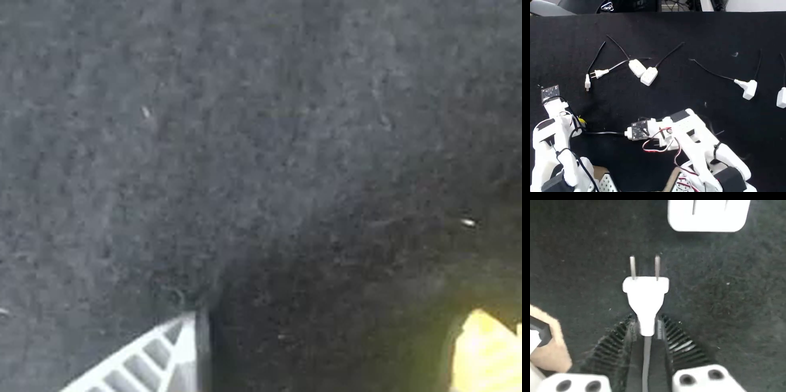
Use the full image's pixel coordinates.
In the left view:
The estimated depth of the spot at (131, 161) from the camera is 115 mm.
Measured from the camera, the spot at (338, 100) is 112 mm away.
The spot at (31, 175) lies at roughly 116 mm from the camera.
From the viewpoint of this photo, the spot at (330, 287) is 116 mm away.
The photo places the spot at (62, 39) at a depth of 112 mm.
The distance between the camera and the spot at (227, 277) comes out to 117 mm.
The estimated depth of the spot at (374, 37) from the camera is 111 mm.
